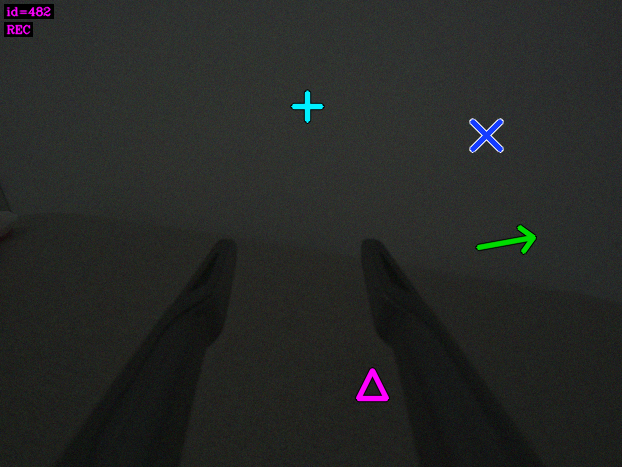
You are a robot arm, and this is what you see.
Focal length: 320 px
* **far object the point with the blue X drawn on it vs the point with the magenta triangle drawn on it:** the point with the blue X drawn on it
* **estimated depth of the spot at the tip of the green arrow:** 56 centimetres
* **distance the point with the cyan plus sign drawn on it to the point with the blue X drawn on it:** 30 centimetres
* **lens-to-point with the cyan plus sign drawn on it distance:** 55 centimetres
